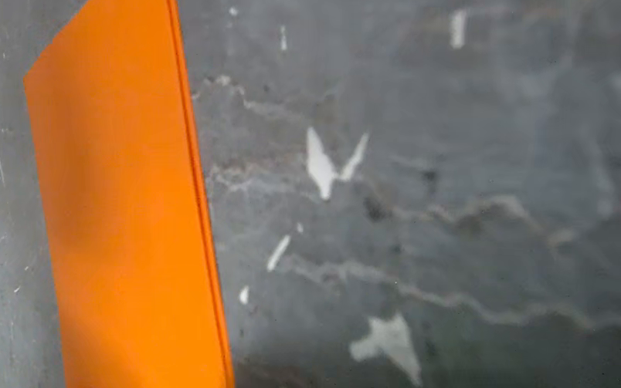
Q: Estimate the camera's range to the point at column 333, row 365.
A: 8.0cm.
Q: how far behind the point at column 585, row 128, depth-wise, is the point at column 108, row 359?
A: 8.9cm.
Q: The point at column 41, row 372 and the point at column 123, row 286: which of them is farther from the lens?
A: The point at column 41, row 372.
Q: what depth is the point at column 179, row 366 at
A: 11.2cm.
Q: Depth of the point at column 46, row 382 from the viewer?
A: 19.6cm.
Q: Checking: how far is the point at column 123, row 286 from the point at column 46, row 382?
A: 9.5cm.
